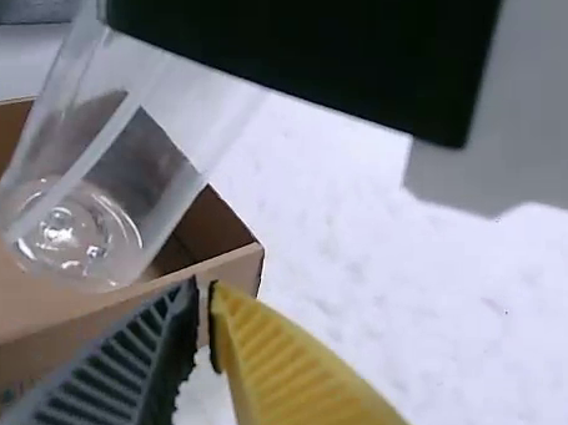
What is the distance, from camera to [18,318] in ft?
0.79

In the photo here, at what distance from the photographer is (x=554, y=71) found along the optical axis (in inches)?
2.66

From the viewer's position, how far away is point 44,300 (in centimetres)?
25.0

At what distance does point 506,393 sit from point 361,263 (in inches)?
3.32

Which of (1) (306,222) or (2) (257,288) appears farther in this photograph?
(1) (306,222)

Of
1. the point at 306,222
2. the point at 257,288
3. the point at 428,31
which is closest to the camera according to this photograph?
the point at 428,31

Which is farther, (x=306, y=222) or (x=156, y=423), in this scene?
(x=306, y=222)

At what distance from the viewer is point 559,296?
297mm

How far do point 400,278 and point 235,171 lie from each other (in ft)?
0.37

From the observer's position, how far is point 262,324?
0.11 metres

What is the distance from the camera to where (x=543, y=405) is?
0.816 feet

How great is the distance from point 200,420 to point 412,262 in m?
0.14

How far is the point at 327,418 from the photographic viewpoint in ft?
0.30

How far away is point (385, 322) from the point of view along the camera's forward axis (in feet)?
0.88

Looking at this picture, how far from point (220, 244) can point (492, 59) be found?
0.21 meters

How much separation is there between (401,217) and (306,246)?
6.3 cm

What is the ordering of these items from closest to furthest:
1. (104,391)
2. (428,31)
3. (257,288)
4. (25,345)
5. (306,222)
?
1. (428,31)
2. (104,391)
3. (25,345)
4. (257,288)
5. (306,222)

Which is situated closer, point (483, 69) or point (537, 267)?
point (483, 69)

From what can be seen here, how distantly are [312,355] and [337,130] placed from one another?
11.48 inches

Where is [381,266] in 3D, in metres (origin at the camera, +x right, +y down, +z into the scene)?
(0.049, 0.027, 0.292)

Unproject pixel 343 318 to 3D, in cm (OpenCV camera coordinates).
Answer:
(2.7, 4.9, 26.5)

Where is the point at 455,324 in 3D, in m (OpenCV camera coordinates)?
(0.079, 0.052, 0.272)

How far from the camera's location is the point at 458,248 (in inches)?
12.24
